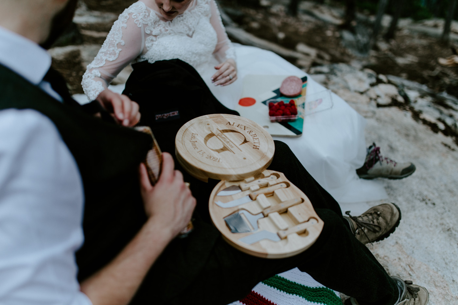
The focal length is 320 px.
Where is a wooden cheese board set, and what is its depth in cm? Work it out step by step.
Position in the image: (247, 187)
Opposite edges: (194, 119), (297, 252)
Size in pixels = sqrt((297 - 194)^2 + (252 - 119)^2) = 168 px
True size: about 32.2 cm
Distance = focal length * true size / size in pixels = 320 * 32.2 / 168 = 61.3 cm
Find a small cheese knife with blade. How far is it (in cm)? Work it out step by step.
Position in the image: (278, 234)
Opposite edges: (240, 241), (317, 222)
Size in pixels = sqrt((317 - 240)^2 + (241 - 222)^2) = 79 px
True size: about 13.4 cm
Distance = focal length * true size / size in pixels = 320 * 13.4 / 79 = 54.3 cm
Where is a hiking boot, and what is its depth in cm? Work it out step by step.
Position in the image: (404, 294)
Opposite edges: (344, 301), (428, 293)
Size in pixels = sqrt((428 - 344)^2 + (301 - 293)^2) = 84 px
True size: about 20.4 cm
Distance = focal length * true size / size in pixels = 320 * 20.4 / 84 = 77.7 cm
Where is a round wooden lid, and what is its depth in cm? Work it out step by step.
Position in the image: (223, 147)
Opposite edges: (175, 145), (273, 149)
Size in pixels = sqrt((273 - 175)^2 + (149 - 145)^2) = 98 px
True size: about 20.7 cm
Distance = focal length * true size / size in pixels = 320 * 20.7 / 98 = 67.6 cm
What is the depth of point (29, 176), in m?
0.363
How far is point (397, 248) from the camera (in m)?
0.938
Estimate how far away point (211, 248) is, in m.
0.530
